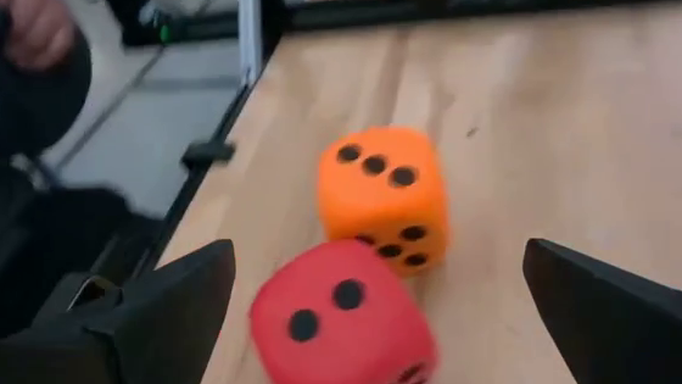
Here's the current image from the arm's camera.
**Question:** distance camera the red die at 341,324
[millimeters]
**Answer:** 189 millimeters.

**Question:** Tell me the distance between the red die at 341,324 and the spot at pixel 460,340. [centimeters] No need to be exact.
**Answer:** 10 centimeters.

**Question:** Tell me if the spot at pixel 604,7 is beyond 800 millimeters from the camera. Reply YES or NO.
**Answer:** NO.

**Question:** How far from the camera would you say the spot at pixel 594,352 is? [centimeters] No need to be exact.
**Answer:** 8 centimeters.

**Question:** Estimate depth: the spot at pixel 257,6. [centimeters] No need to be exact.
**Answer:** 49 centimeters.

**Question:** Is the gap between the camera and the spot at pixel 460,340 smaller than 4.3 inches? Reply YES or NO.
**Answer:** NO.

